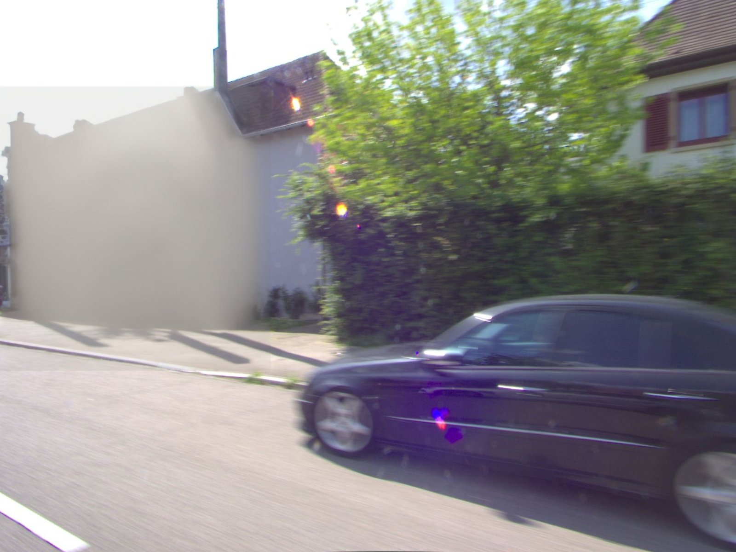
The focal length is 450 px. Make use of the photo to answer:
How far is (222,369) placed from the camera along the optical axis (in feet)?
27.2

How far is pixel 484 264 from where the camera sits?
9128mm

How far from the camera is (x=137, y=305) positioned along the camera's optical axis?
1692cm

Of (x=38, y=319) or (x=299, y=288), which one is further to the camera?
(x=38, y=319)

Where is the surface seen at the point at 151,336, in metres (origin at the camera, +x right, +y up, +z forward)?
(-5.94, -1.61, 12.59)

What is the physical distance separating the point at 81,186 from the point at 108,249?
4.18m

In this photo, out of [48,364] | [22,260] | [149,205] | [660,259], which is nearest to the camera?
[660,259]

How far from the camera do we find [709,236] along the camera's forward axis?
23.4 feet

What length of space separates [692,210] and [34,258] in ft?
114

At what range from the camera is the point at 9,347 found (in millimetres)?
11692

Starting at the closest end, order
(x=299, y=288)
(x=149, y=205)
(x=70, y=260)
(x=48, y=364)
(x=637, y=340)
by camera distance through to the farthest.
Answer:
(x=637, y=340)
(x=48, y=364)
(x=299, y=288)
(x=149, y=205)
(x=70, y=260)

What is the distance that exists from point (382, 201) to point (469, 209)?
2.77m

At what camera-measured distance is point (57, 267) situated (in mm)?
26442

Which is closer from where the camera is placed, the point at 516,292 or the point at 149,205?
the point at 516,292

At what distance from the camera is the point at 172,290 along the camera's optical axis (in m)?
16.2

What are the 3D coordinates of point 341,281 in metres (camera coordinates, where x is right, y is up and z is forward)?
(-0.66, -0.14, 11.31)

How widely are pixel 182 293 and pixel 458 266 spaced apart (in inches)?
441

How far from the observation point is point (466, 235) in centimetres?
946

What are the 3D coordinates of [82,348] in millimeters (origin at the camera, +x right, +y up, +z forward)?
(-6689, -1642, 10828)

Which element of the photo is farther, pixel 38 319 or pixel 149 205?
pixel 149 205

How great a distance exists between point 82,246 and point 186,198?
8.63 meters

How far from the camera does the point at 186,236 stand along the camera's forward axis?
66.7ft

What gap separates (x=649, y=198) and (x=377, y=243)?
5.82 metres
